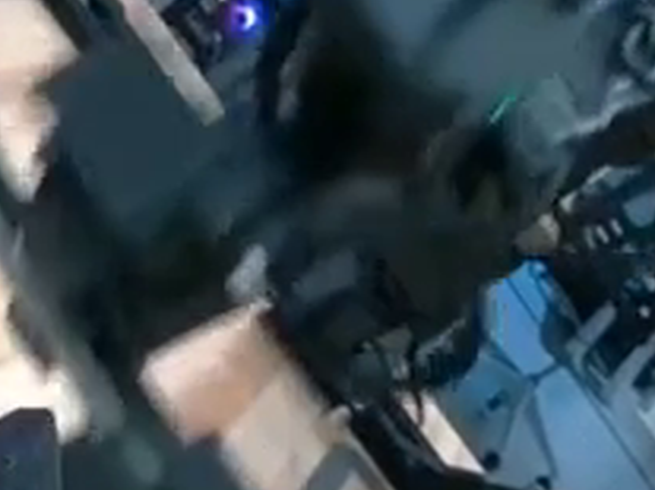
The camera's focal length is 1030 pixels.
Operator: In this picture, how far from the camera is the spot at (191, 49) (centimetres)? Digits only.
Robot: 299.6
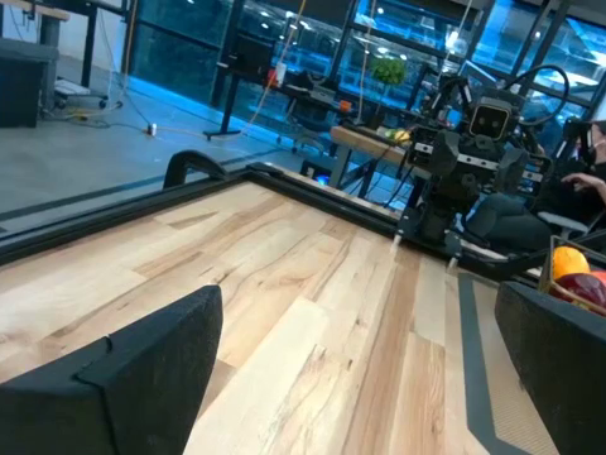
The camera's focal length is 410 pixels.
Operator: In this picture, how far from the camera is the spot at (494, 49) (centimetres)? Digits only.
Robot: 466.7
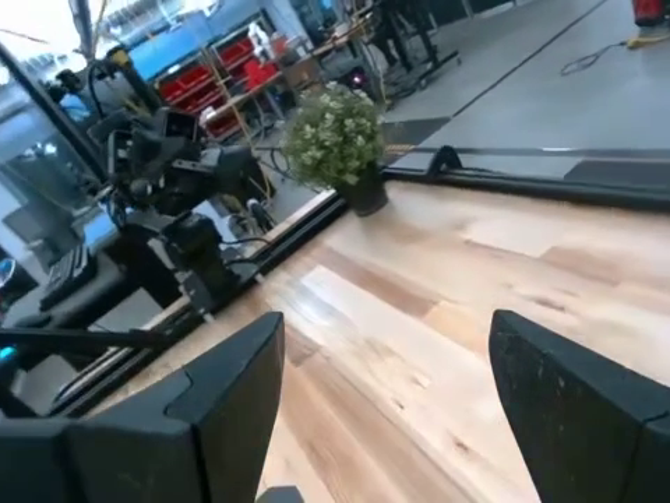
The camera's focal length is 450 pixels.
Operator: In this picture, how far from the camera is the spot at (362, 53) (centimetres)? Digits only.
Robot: 412.5
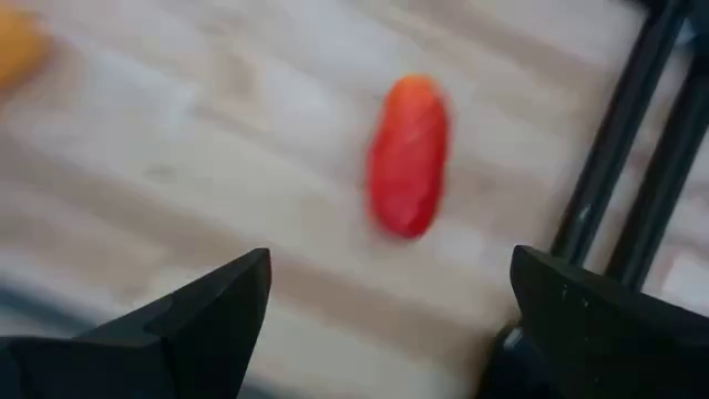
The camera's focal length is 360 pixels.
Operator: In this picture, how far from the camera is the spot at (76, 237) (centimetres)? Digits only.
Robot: 27.9
